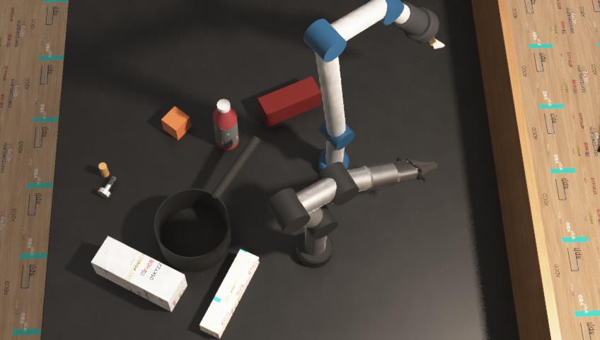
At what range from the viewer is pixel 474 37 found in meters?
2.514

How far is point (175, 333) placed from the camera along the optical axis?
2.151 meters

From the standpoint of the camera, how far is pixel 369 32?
2516 millimetres

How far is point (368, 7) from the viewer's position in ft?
6.195

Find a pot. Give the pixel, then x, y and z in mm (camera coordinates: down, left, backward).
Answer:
(198, 222), at (124, 238, -2265)

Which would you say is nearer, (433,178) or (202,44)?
(433,178)

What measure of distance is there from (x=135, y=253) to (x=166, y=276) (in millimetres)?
90

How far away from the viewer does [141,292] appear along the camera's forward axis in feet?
7.063

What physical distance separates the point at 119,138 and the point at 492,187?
0.913m

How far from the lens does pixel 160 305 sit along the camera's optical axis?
2.172 metres

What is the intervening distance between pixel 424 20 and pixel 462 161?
17.67 inches

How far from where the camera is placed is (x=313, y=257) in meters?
2.198

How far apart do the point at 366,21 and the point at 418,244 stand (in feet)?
2.029

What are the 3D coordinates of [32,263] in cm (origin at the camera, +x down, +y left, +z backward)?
(30.4, 87.4, -316.0)

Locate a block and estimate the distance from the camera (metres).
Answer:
[176, 122], 2.332 metres

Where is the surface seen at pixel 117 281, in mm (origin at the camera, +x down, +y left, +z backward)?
(251, 413, -2179)

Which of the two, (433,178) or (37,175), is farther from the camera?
(37,175)

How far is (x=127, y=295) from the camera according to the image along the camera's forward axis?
2.188 metres

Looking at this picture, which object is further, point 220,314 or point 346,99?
point 346,99
